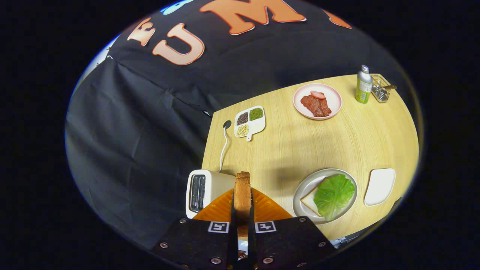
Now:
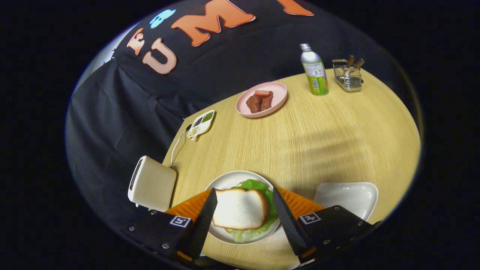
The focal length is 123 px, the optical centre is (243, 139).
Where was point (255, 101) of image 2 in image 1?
[316, 103]
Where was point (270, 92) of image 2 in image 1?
[324, 95]
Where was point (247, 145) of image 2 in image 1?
[319, 146]
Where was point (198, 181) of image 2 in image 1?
[274, 183]
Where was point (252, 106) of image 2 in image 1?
[314, 108]
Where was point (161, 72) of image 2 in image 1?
[179, 63]
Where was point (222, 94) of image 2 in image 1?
[256, 87]
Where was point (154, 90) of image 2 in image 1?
[168, 84]
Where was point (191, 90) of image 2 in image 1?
[218, 83]
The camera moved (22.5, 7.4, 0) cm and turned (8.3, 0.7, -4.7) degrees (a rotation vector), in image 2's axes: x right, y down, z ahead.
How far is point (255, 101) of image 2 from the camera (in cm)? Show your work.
Same point in image 1: (316, 103)
Lens distortion: too large to triangulate
Depth ≈ 39.2 cm
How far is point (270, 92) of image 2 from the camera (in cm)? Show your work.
Same point in image 1: (324, 95)
Lens distortion: too large to triangulate
Depth ≈ 41.4 cm
